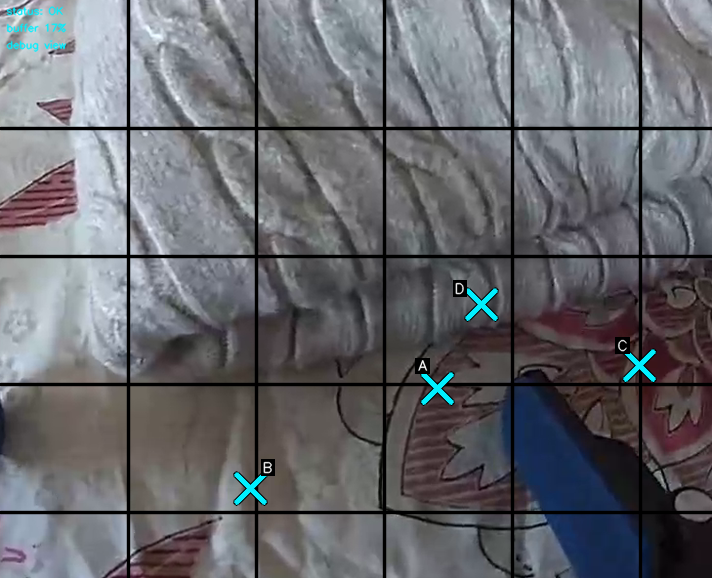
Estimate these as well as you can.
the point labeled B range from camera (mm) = 101
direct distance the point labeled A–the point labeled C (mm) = 51
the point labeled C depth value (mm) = 129
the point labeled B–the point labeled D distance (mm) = 56
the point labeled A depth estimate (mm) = 118
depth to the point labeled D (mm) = 117
